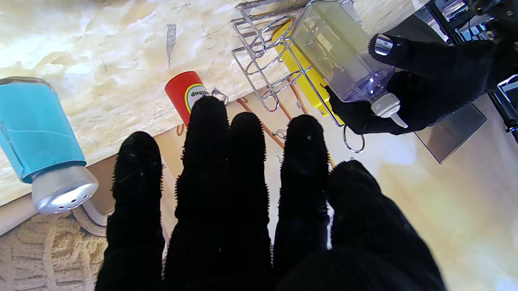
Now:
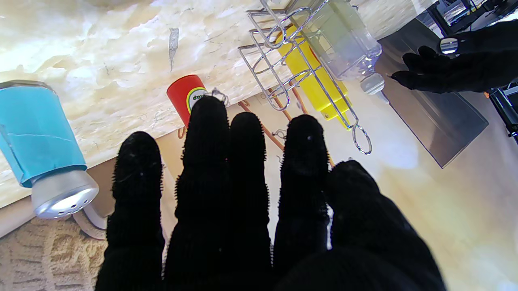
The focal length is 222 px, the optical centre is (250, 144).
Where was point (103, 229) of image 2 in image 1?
[104, 226]
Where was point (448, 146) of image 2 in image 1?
[445, 142]
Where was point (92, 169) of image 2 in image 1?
[92, 167]
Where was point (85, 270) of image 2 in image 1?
[85, 266]
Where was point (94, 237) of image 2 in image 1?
[94, 234]
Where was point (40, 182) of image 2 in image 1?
[40, 177]
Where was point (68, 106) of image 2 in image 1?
[67, 102]
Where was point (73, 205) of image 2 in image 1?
[73, 200]
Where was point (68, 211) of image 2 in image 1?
[68, 206]
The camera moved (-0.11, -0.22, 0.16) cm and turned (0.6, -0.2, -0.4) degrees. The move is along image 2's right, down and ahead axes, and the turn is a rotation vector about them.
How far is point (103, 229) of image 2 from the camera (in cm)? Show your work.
In image 1: (104, 226)
Lens distortion: small
Corrected for the turn = (104, 226) rotated by (-0.6, 0.2, 0.4) degrees = (104, 227)
Shift in y = 227 − 229 = -2 px, too small to triangulate
Depth ≈ 34.4 cm
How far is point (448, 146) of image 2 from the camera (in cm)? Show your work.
In image 1: (445, 142)
Lens distortion: small
Corrected for the turn = (445, 142) rotated by (-0.6, 0.2, 0.4) degrees = (446, 146)
Shift in x = 446 − 448 = -2 px, too small to triangulate
Depth ≈ 68.1 cm
